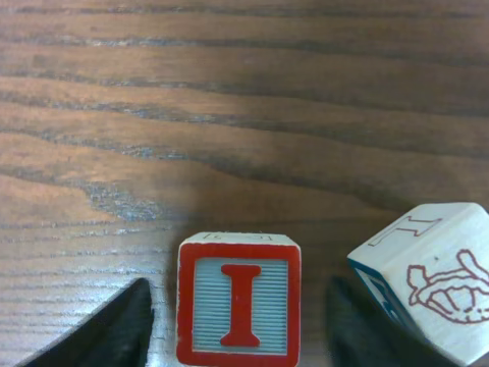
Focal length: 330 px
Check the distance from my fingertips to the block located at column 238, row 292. 0.014 m
